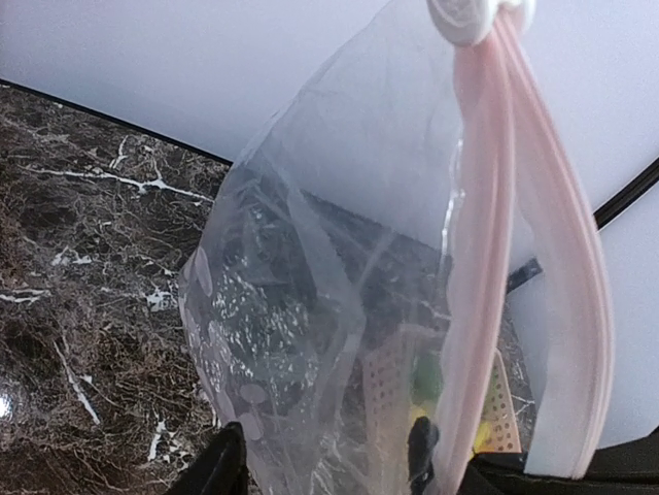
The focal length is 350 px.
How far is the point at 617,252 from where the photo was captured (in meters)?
0.587

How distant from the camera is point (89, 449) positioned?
0.722ft

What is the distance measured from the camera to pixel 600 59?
38.1 centimetres

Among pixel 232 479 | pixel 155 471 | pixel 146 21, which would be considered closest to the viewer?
pixel 232 479

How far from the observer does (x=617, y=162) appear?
0.530m

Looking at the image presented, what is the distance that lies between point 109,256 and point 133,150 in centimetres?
17.4

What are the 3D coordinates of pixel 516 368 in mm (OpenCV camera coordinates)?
(395, 241, 610)

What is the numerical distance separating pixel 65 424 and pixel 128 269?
17.2cm

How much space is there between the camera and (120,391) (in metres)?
0.265

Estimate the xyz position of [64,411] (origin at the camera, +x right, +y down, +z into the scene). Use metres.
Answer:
(-0.220, 0.140, 0.225)

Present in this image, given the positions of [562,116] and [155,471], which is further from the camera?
[562,116]

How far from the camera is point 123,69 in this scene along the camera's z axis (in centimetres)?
40.5

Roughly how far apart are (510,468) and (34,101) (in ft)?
2.015

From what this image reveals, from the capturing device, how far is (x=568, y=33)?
0.360 meters

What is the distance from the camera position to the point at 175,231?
0.395m

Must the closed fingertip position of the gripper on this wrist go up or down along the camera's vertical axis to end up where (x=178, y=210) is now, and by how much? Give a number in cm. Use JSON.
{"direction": "up", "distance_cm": 10.1}

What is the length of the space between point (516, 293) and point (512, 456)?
80.8cm

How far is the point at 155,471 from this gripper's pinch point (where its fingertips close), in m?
0.249

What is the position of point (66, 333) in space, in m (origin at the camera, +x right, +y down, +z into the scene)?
(-0.236, 0.079, 0.263)

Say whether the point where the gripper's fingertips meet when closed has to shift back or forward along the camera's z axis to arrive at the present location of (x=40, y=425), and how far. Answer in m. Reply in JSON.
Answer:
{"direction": "forward", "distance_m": 0.113}

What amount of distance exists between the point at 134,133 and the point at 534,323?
34.09 inches

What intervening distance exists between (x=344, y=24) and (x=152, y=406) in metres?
0.477

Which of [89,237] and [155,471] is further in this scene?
[89,237]

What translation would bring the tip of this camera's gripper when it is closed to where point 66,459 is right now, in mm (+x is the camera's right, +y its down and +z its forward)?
(-213, 120, 111)

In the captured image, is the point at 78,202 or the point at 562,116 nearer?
the point at 78,202

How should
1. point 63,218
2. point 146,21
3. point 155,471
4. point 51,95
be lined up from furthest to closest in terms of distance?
point 51,95 > point 146,21 > point 63,218 > point 155,471

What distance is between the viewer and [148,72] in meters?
0.413
